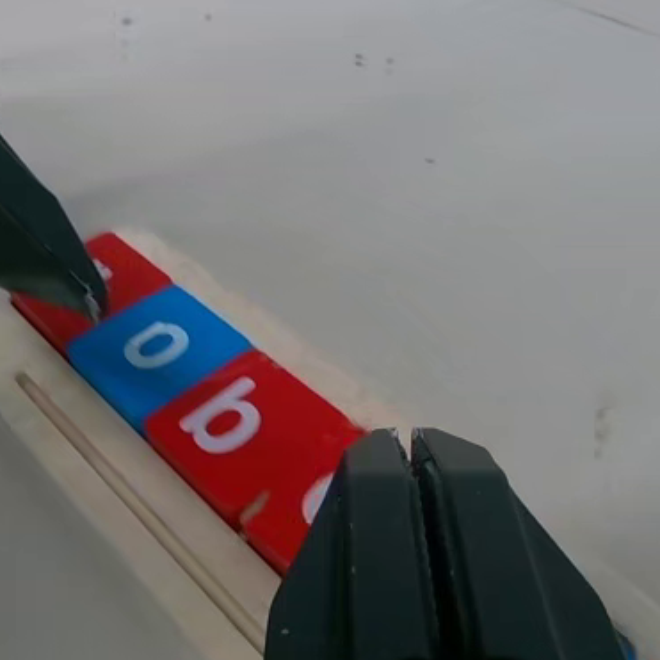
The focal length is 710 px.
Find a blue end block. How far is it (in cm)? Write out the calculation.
Pixel: (168, 340)
Opposite edges: (97, 392), (209, 309)
Apparent size = sqrt((209 - 97)^2 + (392 - 309)^2) = 139 px
True size: about 3.2 cm
Distance from the camera = focal length * true size / apparent size = 710 * 3.2 / 139 = 16.3 cm
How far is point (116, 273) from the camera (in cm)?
17.5
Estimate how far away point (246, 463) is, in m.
0.133
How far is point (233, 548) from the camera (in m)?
0.126
